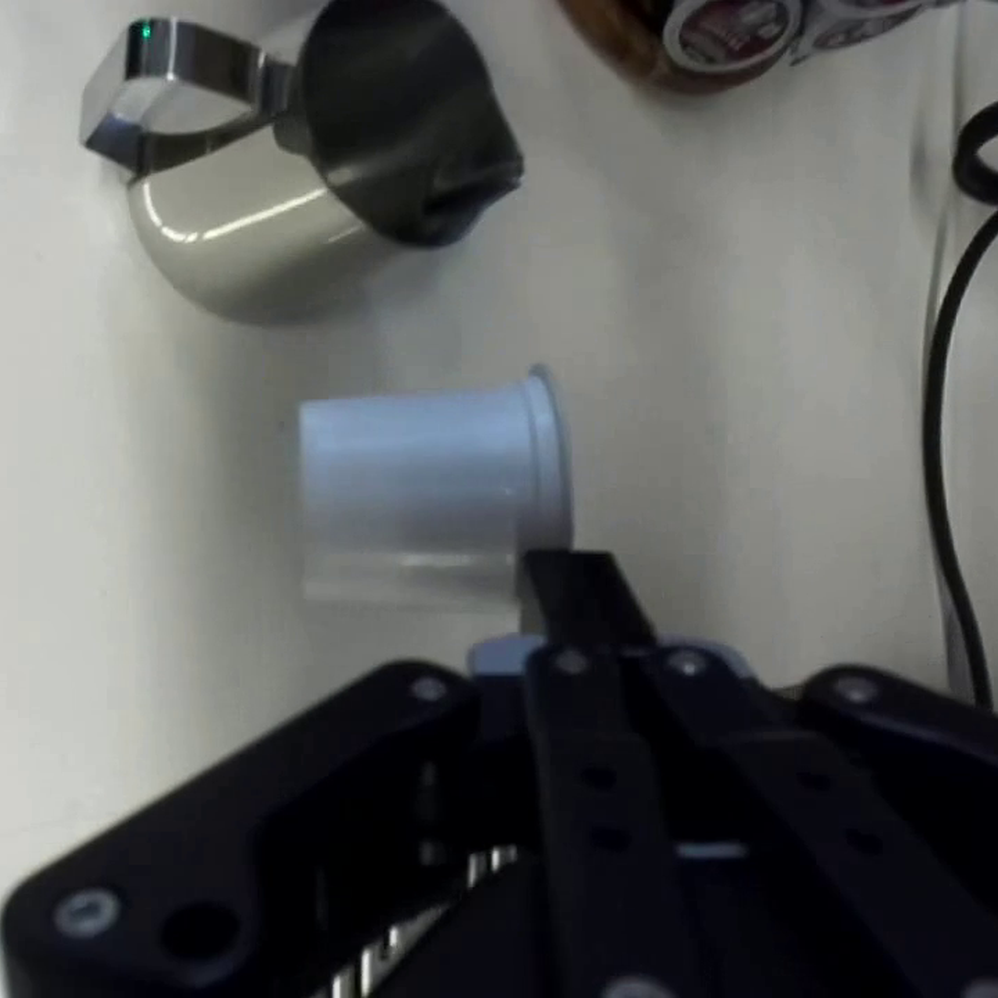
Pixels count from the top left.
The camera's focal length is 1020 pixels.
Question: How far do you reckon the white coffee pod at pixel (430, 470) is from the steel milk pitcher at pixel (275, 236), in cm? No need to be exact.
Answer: 11 centimeters

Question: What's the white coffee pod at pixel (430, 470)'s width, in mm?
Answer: 46 millimeters

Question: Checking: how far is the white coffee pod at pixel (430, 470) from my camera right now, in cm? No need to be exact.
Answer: 17 centimeters

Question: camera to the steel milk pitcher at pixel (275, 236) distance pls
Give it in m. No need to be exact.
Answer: 0.26 meters

